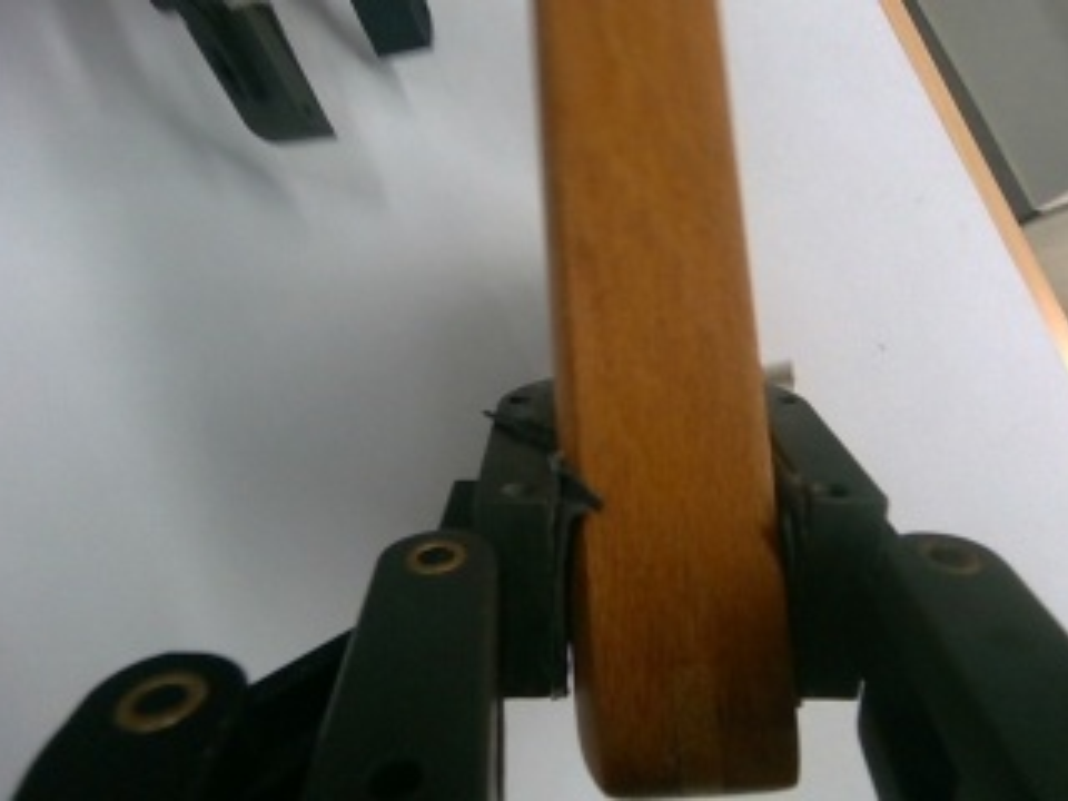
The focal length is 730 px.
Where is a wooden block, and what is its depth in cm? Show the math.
Pixel: (655, 415)
Edges: (559, 401), (762, 386)
Apparent span = √((762 - 559)² + (401 - 386)²) = 204 px
Physical span ≈ 2.4 cm
Depth = focal length · physical span / apparent span = 730 · 2.4 / 204 = 8.6 cm
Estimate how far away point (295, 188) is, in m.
0.232
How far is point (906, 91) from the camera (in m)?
0.401
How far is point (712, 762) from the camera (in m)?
0.079
